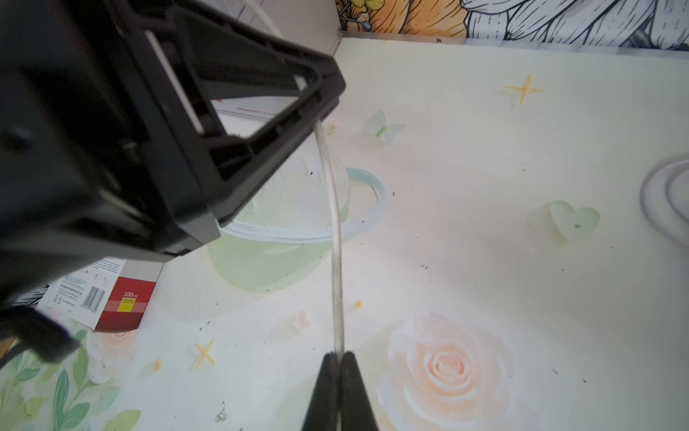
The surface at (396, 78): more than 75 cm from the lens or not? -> No
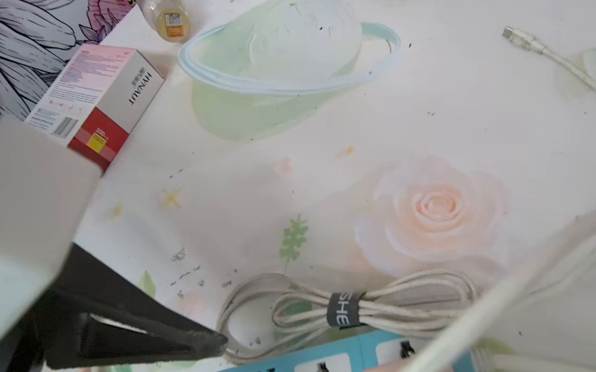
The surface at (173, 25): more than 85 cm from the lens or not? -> No
